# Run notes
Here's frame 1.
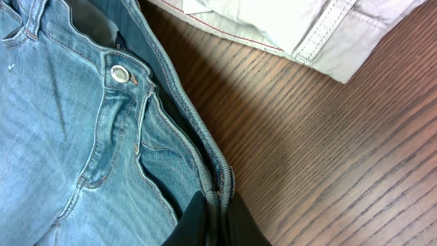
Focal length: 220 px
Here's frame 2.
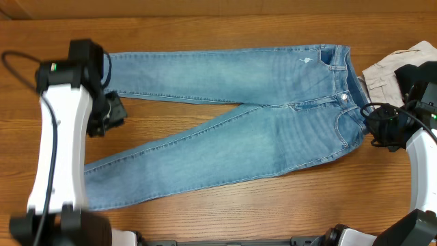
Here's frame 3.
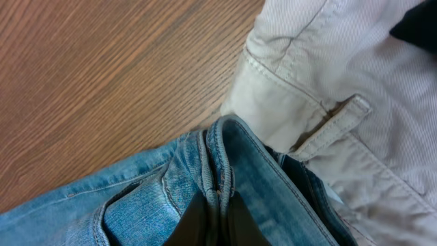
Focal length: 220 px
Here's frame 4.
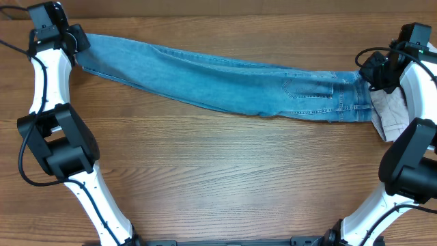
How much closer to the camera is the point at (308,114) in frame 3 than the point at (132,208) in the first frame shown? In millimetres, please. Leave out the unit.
119
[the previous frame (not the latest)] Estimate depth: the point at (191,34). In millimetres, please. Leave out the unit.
194
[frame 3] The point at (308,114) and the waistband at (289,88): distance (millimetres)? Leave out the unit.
19
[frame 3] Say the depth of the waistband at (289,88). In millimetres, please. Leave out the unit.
117
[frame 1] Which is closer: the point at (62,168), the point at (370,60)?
point at (370,60)
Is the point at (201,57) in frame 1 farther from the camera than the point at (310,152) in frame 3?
yes
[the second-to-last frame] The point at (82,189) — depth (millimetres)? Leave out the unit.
238
